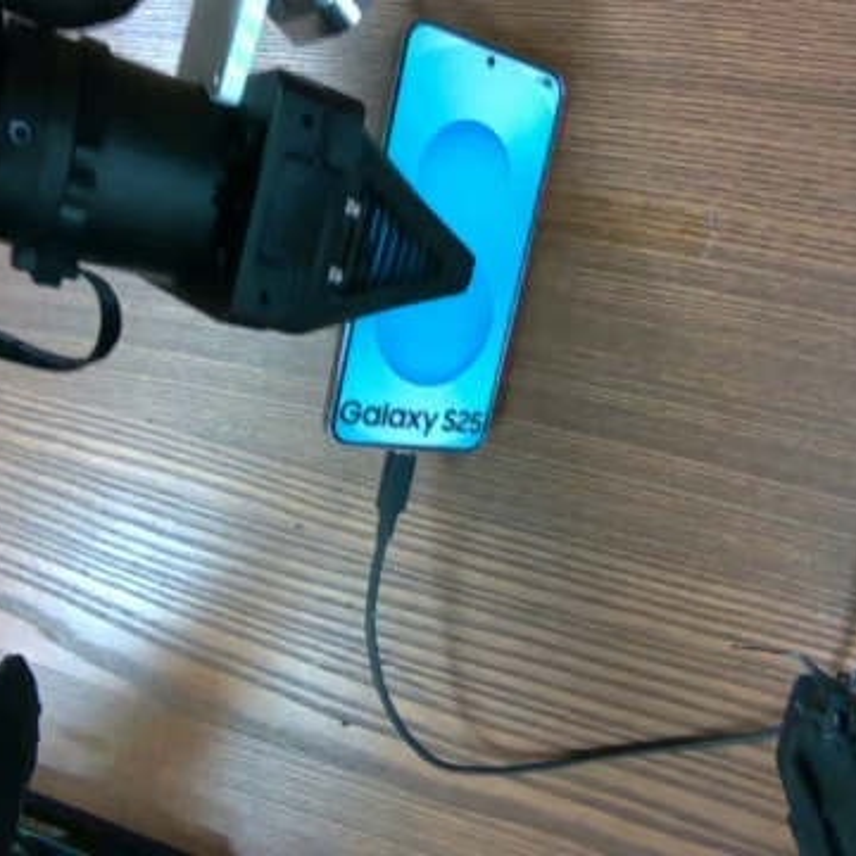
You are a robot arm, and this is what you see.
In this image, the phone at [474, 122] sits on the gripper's right.
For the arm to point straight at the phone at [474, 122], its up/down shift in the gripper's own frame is 2.2 in up.
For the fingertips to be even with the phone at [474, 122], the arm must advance 8.8 in.
